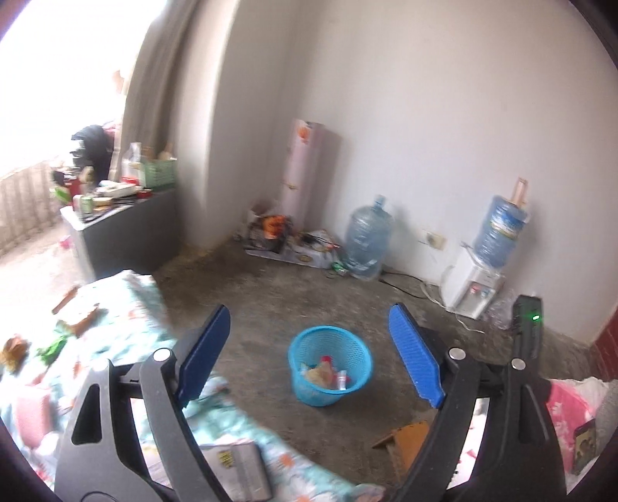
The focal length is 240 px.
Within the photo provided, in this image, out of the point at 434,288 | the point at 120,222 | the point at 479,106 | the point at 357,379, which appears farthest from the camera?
the point at 434,288

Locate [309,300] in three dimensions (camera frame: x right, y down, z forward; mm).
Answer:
(0, 247, 1164)

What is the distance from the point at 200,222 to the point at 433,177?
138.9cm

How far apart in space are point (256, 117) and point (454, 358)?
1.502m

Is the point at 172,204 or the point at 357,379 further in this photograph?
the point at 172,204

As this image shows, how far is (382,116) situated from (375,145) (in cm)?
19.1

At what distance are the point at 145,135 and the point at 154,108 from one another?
15.7 centimetres

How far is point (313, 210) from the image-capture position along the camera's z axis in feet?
5.300

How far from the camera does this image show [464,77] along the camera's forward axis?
35.00 inches

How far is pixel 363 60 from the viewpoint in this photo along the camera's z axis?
3.517 ft

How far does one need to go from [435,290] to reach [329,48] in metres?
1.743

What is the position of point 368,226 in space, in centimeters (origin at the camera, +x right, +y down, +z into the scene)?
(32.4, -13.5, 127.4)

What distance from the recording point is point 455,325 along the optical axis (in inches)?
45.25

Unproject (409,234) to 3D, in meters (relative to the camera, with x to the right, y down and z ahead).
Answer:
(0.647, -0.105, 1.440)

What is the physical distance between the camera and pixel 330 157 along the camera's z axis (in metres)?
1.427

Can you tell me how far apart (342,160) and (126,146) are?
1284 mm

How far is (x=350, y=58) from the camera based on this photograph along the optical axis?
1.090 meters

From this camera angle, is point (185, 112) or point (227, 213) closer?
point (185, 112)

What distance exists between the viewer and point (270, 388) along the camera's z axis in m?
0.727

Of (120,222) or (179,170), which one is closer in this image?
(120,222)

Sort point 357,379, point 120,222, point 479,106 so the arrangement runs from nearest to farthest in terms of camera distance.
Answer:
point 357,379, point 120,222, point 479,106

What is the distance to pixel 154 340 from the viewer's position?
0.928 ft

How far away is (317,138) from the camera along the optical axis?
124.6 cm
